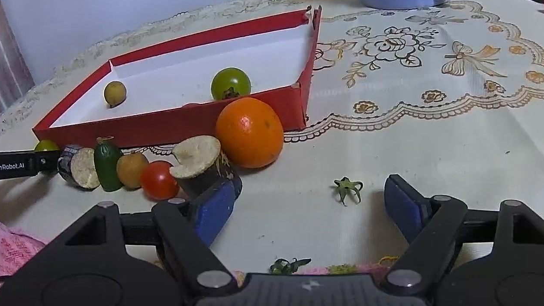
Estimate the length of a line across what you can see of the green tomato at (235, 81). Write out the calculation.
True span ≈ 3.3 cm
Endpoints: (211, 86), (249, 79)
Apparent span = √((249 - 211)² + (86 - 79)²) = 39 px
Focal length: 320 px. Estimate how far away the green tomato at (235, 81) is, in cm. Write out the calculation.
Depth = focal length × true span / apparent span = 320 × 3.3 / 39 = 27.1 cm
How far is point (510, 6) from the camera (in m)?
0.367
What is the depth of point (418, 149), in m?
0.184
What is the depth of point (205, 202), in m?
0.107
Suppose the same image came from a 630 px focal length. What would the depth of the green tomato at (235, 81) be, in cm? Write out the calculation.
Depth = focal length × true span / apparent span = 630 × 3.3 / 39 = 53.3 cm
